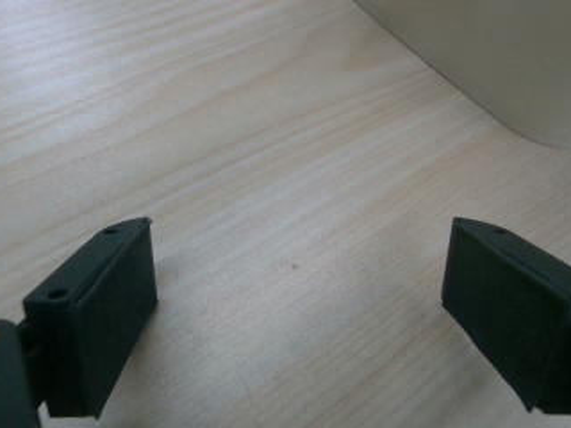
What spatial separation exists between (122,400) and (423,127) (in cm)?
13.2

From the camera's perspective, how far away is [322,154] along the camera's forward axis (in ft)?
0.44

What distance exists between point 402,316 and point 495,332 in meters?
0.03

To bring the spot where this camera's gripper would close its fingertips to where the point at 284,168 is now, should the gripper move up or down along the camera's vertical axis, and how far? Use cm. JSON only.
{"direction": "up", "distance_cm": 2.3}

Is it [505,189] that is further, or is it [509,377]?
[505,189]

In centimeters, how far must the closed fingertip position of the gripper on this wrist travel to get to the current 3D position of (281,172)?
2.7

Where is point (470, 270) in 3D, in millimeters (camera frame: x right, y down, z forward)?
(40, 12, 86)

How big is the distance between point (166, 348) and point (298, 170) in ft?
0.22

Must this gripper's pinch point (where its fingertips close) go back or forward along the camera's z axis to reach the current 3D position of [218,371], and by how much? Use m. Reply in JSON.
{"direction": "back", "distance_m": 0.018}

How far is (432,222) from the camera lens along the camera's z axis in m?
0.13

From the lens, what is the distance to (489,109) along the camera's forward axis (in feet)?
0.51

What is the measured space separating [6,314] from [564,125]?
0.19 metres

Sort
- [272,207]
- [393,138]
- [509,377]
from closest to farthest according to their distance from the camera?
[509,377]
[272,207]
[393,138]

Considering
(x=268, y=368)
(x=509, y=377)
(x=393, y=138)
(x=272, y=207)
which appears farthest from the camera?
(x=393, y=138)

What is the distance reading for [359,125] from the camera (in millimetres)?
144

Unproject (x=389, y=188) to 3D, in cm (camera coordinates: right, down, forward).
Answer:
(3.5, -0.9, 13.1)

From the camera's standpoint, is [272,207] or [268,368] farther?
[272,207]

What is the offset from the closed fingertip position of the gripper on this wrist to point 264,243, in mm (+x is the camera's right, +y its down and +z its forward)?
(-12, 1, 1)

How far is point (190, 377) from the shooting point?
9.4 centimetres

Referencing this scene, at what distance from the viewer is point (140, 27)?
156 millimetres

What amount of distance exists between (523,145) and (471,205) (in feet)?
0.14

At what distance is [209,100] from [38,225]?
70 mm

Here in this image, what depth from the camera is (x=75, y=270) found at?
0.07m

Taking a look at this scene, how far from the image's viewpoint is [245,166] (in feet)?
0.42

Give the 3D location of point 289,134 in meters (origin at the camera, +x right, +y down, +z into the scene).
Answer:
(0.001, -0.028, 0.137)

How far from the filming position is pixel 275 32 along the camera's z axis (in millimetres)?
165

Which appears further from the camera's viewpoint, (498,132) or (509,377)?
(498,132)
